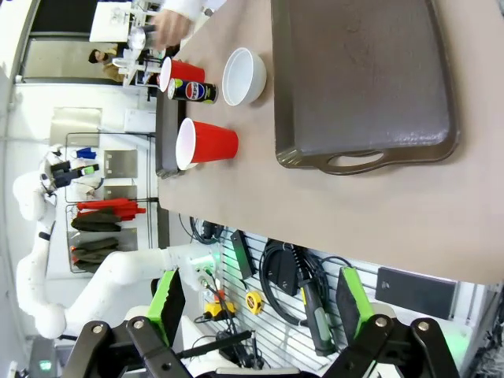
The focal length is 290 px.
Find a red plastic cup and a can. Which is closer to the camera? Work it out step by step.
Red plastic cup: pixel (201, 142), depth ≈ 54.3 cm
Can: pixel (181, 90), depth ≈ 62.5 cm
Depths: 54.3 < 62.5
Closer: red plastic cup
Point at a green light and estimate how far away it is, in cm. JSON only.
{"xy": [44, 364], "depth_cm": 276.6}
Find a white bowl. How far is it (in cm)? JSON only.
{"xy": [242, 59], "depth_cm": 52.1}
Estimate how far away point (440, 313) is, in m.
0.360
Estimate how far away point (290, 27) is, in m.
0.437
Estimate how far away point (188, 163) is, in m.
0.560
